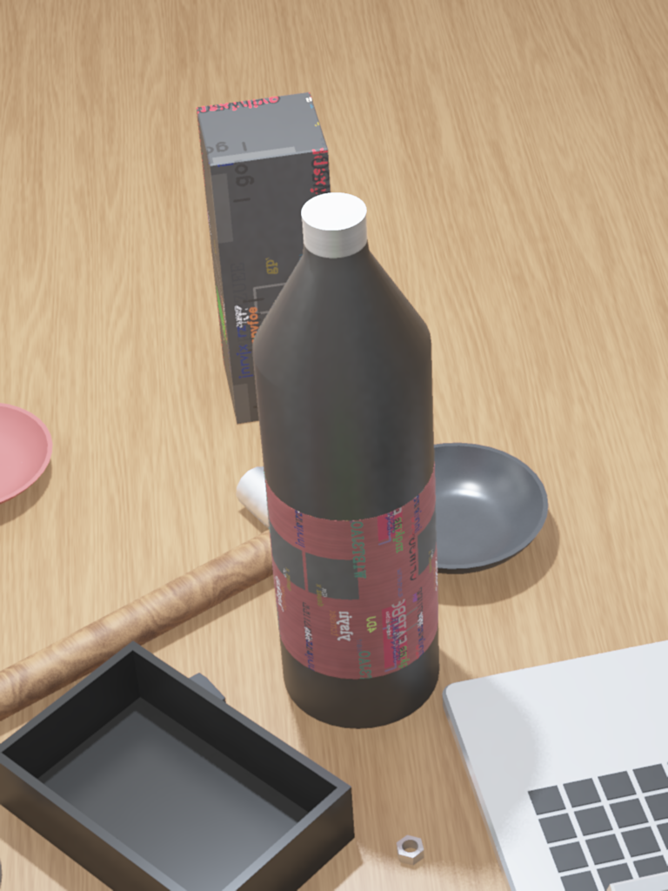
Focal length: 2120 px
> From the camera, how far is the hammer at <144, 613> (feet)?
3.9 ft
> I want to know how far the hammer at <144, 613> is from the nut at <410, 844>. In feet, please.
0.7 ft
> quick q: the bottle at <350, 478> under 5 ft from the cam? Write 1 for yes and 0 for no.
1
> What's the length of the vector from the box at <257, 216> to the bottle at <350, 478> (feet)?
0.9 ft
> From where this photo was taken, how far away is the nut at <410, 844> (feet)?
3.6 ft
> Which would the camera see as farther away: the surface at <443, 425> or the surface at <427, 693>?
the surface at <443, 425>
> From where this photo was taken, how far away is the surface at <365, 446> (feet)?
3.4 ft
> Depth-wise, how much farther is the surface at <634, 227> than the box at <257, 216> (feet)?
0.8 ft
